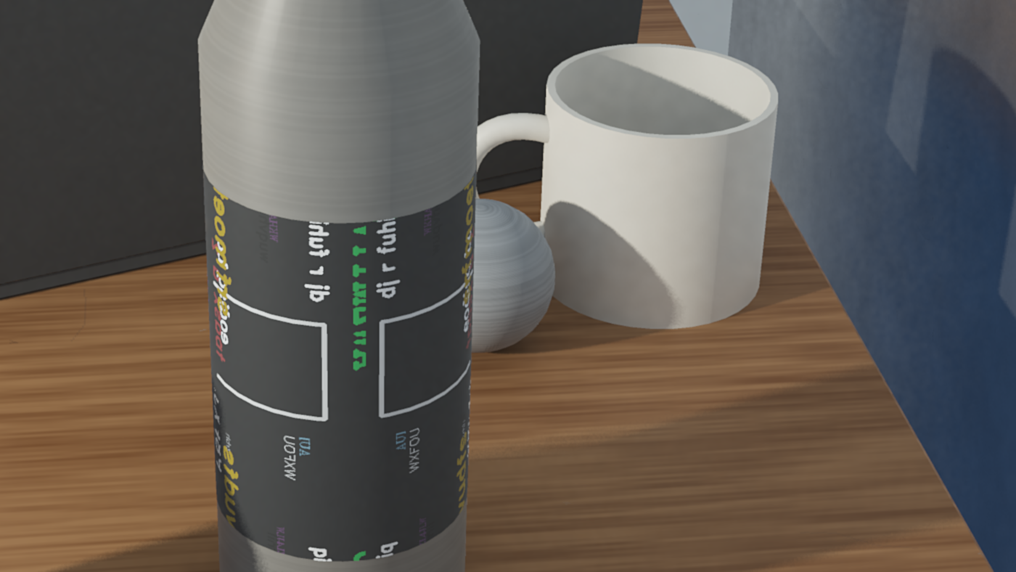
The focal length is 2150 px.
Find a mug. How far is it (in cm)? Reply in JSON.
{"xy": [650, 192], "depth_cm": 79.4}
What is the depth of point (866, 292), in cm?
109.3
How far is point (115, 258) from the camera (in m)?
0.84
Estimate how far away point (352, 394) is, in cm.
59.3
